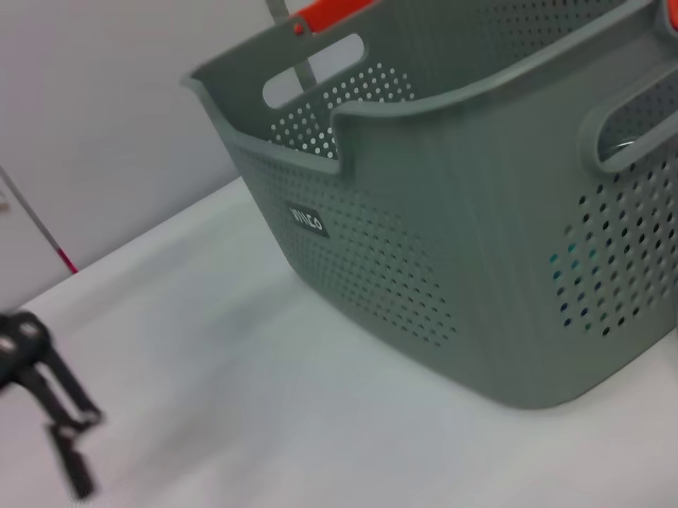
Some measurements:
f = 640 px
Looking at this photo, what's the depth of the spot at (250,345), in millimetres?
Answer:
523 millimetres.
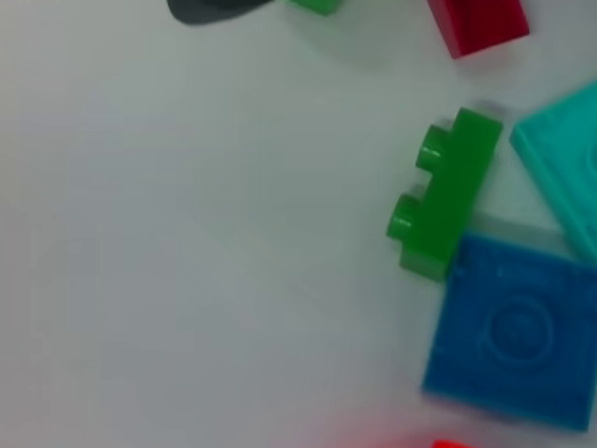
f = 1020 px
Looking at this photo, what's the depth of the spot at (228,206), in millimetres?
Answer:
215 millimetres.
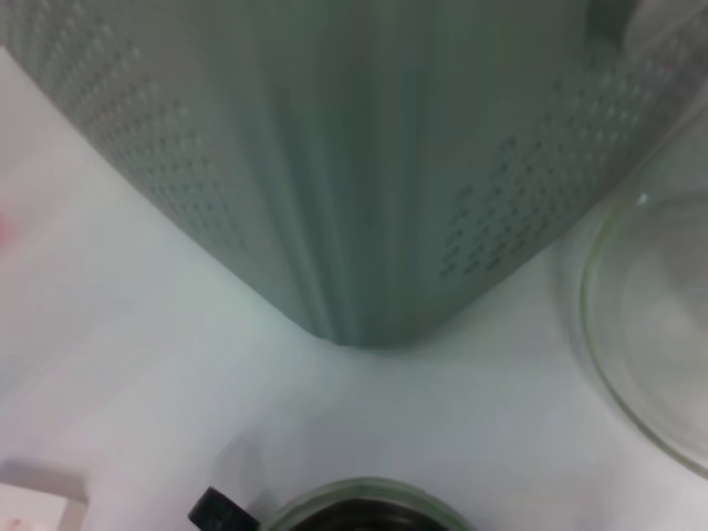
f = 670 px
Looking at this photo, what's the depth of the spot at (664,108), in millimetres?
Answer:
212 millimetres.
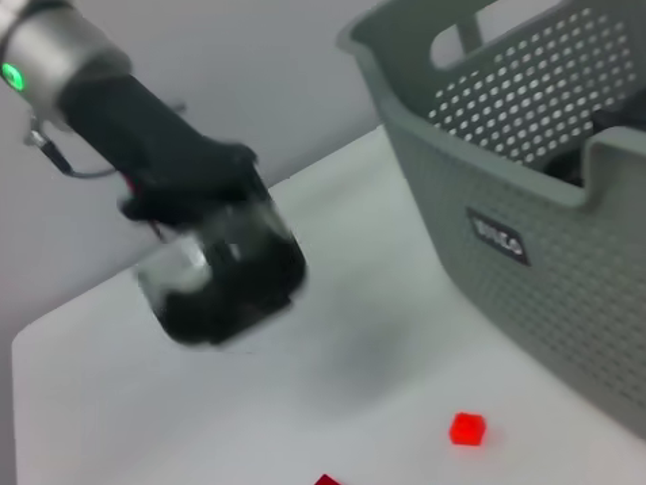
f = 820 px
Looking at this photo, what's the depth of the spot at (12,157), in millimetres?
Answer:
778 millimetres.
